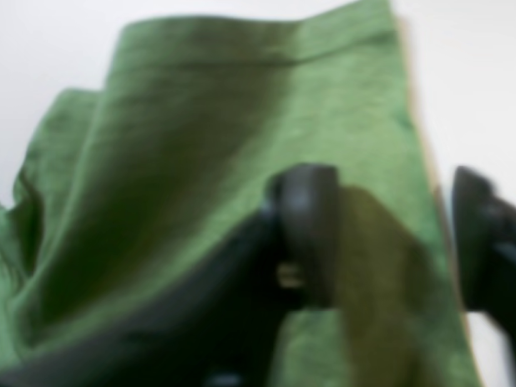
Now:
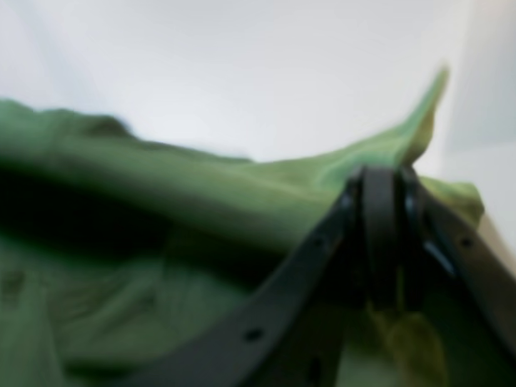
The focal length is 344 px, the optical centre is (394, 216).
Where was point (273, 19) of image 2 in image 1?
out of view
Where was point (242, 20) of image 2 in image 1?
out of view
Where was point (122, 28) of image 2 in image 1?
out of view
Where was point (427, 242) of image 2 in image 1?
on the gripper
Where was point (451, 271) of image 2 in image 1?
on the gripper
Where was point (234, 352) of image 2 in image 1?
on the gripper
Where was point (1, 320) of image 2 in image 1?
out of view
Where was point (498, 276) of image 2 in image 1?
on the gripper
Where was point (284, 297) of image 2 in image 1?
on the gripper
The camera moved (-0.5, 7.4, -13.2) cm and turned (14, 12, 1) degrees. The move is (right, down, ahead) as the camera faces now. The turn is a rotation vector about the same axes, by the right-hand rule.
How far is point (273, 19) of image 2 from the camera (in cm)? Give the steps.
Same point in image 1: out of view, so can't triangulate
Depth by eye ≈ 26.1 cm
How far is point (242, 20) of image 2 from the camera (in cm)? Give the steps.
Same point in image 1: out of view, so can't triangulate
Depth by eye ≈ 25.6 cm
